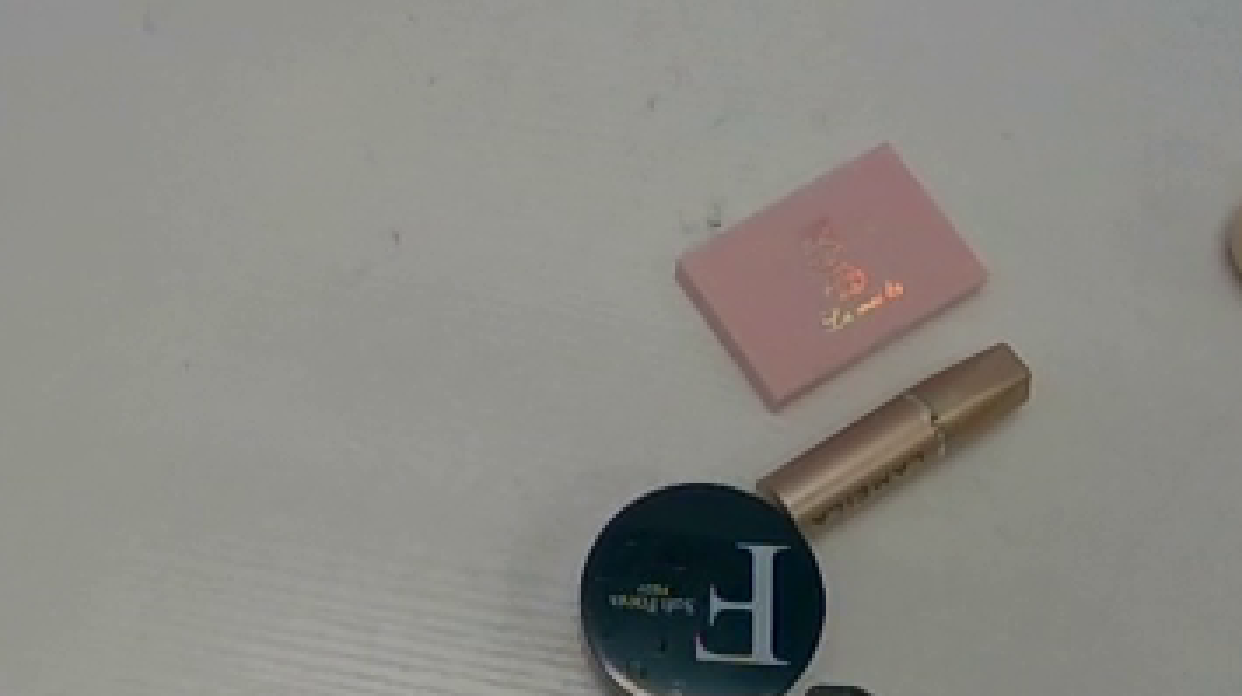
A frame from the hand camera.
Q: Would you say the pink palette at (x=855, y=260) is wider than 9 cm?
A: No
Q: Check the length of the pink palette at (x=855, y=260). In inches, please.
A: 2.9 in
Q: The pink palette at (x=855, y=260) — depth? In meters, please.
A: 0.392 m
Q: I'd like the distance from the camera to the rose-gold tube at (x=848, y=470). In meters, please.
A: 0.366 m
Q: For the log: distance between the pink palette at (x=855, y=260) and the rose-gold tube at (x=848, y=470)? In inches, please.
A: 2.7 in
